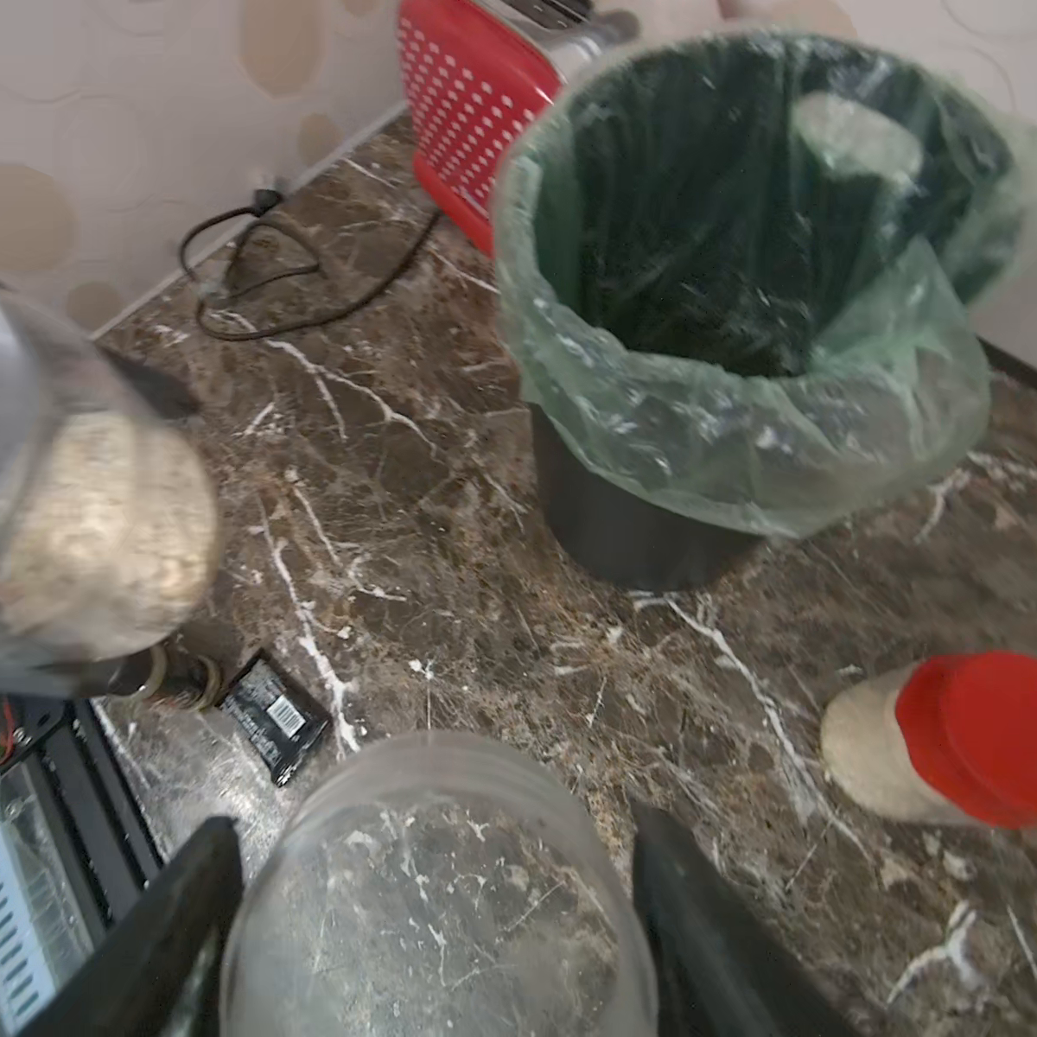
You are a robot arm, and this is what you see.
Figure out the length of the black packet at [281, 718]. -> 0.077 metres.
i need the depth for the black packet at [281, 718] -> Roughly 0.425 metres.
